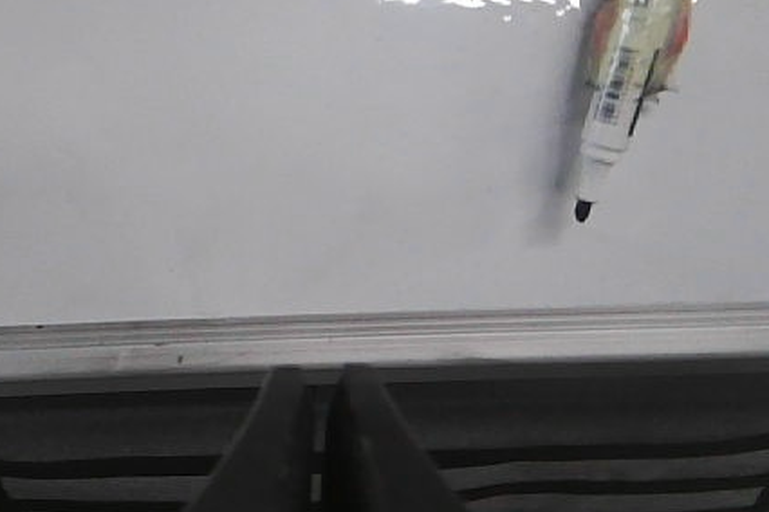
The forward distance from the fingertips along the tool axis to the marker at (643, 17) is 16.3 cm.
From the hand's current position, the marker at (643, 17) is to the right.
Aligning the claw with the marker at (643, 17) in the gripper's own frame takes 9.7 cm to the right and 2.4 cm up.
